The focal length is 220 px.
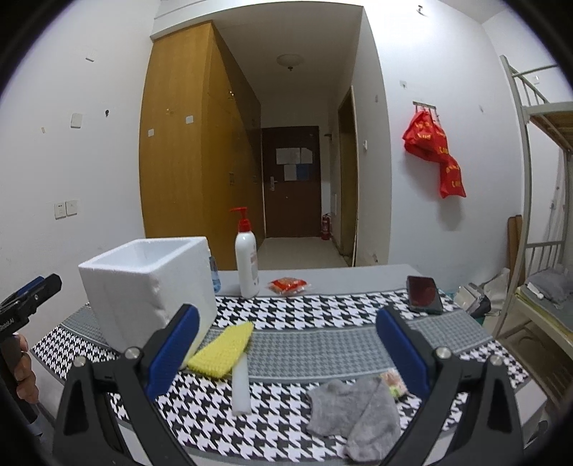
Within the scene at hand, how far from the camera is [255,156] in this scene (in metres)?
3.25

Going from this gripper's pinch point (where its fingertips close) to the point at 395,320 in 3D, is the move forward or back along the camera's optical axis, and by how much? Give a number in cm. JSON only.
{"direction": "back", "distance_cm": 4.0}

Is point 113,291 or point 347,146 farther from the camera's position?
point 347,146

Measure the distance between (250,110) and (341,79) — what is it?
1363mm

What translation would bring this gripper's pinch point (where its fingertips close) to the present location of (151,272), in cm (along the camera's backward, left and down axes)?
(-8.7, 15.7, -0.4)

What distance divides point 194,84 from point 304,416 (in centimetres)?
186.2

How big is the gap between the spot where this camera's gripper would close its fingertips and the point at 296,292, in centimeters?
36.7

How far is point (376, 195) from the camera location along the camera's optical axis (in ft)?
5.11

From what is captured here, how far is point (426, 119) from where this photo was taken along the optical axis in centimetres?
103.3

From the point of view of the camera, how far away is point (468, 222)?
1.26 m

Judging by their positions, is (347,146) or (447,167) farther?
(347,146)

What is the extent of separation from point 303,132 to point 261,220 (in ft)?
5.85

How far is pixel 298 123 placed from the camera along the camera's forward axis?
3.54 meters

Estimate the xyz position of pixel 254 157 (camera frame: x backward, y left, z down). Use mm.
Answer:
(-3184, 501, -1336)

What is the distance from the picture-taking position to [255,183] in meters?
3.23

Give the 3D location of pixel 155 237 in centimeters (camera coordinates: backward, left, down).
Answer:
(-154.7, 106.0, -5.7)

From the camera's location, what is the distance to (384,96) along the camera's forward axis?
3.683ft

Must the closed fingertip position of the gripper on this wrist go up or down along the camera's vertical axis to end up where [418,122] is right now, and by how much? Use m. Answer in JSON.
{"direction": "up", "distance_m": 0.820}

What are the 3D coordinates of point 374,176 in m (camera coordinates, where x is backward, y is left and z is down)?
(-1.550, -0.680, -0.520)

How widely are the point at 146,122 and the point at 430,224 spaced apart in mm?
2289

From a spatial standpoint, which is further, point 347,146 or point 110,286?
point 347,146

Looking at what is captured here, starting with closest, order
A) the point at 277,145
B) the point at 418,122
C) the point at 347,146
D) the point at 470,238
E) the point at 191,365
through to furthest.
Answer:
1. the point at 191,365
2. the point at 418,122
3. the point at 470,238
4. the point at 347,146
5. the point at 277,145

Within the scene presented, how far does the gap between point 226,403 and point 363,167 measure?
6.529 feet

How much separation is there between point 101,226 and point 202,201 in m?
0.75

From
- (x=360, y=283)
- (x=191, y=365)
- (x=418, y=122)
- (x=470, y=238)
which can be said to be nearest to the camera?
(x=191, y=365)

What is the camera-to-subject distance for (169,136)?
1.33 meters

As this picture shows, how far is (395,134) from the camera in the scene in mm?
1156
